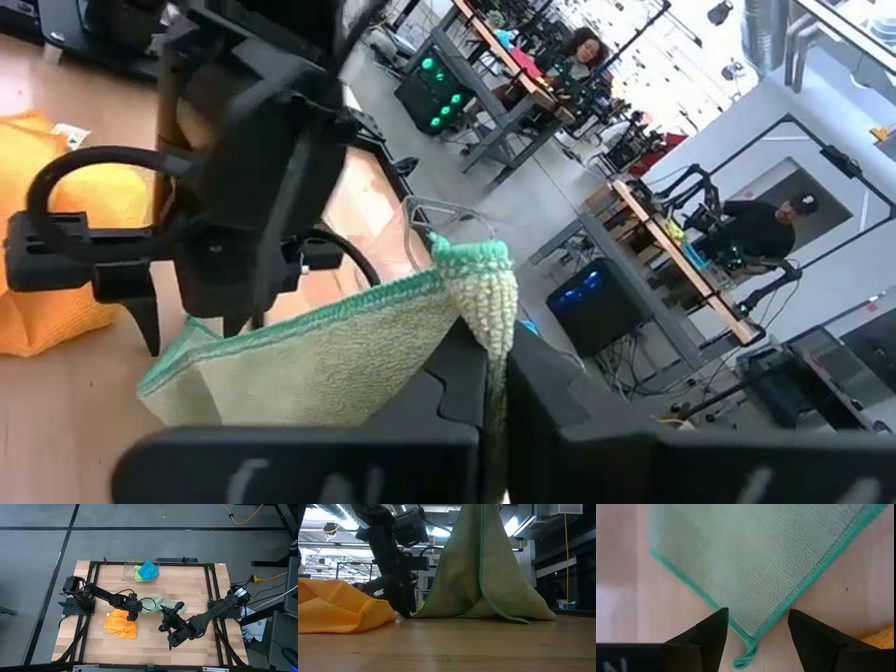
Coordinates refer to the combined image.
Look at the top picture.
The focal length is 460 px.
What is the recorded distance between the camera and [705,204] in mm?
3198

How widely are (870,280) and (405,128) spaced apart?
3479 mm

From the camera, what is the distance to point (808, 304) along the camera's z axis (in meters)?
3.31

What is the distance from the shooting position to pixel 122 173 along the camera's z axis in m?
0.35

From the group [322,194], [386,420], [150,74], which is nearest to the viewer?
[386,420]

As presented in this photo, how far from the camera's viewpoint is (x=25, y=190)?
28.7 centimetres

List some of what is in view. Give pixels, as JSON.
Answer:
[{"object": "sage towel", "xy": [476, 281]}]

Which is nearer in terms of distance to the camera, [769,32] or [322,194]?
[322,194]

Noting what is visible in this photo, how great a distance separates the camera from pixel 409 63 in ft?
12.76

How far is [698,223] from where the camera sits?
321.7cm

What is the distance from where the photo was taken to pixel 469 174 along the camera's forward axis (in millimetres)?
3701

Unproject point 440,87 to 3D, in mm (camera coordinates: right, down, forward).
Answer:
(-44, -1256, 3523)

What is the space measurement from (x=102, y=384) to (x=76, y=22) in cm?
37.8

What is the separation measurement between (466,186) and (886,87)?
3.65 metres

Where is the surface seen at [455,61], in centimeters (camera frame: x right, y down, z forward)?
(7.6, -146.3, 352.0)

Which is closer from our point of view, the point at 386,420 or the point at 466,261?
the point at 386,420

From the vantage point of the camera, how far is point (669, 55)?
16.195 feet

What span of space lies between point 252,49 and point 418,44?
4.48 metres
